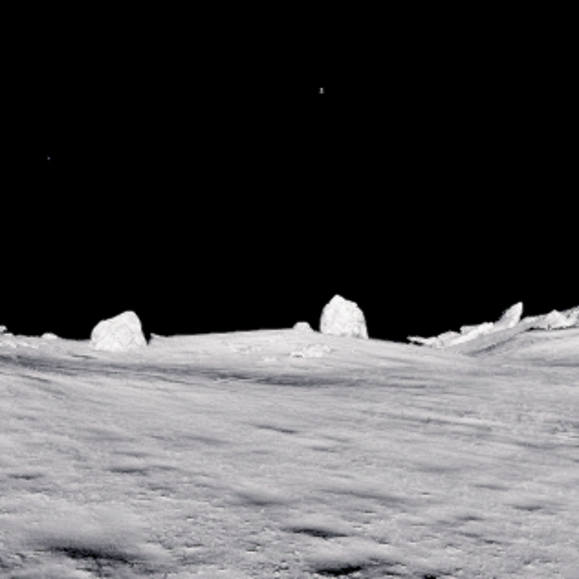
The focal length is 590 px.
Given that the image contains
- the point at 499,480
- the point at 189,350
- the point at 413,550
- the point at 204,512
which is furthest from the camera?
the point at 189,350

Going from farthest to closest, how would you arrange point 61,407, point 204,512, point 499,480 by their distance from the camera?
point 61,407, point 499,480, point 204,512

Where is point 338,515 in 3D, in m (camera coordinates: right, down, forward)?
(0.63, 2.88, 7.34)

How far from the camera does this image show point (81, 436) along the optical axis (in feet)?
34.8

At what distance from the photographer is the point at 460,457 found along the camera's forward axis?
38.4ft

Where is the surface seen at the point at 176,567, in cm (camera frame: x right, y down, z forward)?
(-103, 258, 542)

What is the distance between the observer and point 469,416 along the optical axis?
17166 millimetres

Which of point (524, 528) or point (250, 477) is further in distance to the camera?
point (250, 477)

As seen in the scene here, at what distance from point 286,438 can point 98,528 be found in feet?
20.6

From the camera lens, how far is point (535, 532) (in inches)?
288

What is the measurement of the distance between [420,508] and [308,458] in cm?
291

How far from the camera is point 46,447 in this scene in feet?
31.6

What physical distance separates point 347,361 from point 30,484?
25996 mm

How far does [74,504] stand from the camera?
6.95 metres

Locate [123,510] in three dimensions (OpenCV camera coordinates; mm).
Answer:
(-1918, 2606, 6889)

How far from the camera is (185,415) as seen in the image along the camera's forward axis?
1401cm

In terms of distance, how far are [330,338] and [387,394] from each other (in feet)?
60.6

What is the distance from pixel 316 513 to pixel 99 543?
8.81 ft

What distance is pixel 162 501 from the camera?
24.1ft

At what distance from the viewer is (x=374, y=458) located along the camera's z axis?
1090 cm

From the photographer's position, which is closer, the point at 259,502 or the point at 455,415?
the point at 259,502

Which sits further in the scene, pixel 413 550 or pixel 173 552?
pixel 413 550

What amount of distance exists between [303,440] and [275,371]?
17.1m
